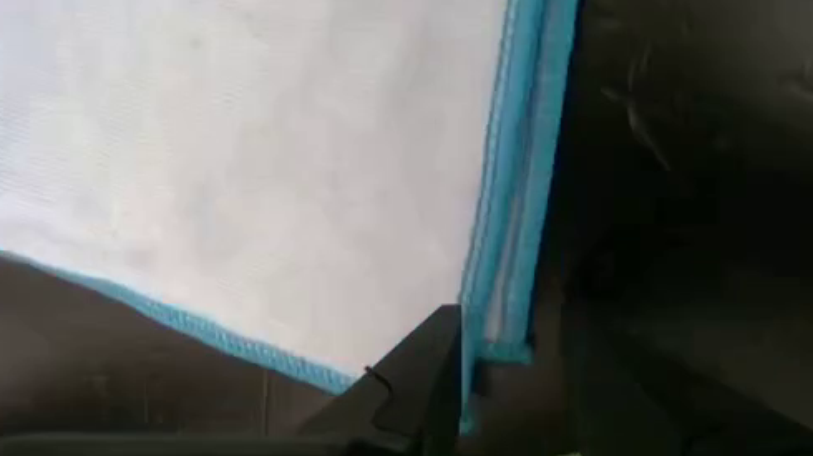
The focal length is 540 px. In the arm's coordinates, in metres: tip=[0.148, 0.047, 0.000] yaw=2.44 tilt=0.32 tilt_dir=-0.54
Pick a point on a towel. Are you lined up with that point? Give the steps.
Towel: at (243, 111)
Spot straight below the gripper: (516, 309)
Gap right in the picture ~ -0.065 m
Gap up in the picture ~ 0.038 m
Picture right, in the arm's axes = (cos(yaw), sin(yaw)) = (cos(2.44), sin(2.44)) = (-0.764, 0.645)
Picture up, in the arm's axes = (-sin(yaw), cos(yaw)) = (-0.645, -0.764)
Move = gap right * picture right + gap up * picture up = -0.065 * (-0.764, 0.645) + 0.038 * (-0.645, -0.764) = (0.025, -0.071) m
New position = tip + move = (0.148, 0.047) + (0.025, -0.071) = (0.173, -0.024) m
Length of the move = sqrt(0.025**2 + (-0.071)**2) = 0.075 m
Lined up (within 0.02 m)? 0.075 >= 0.02, so no
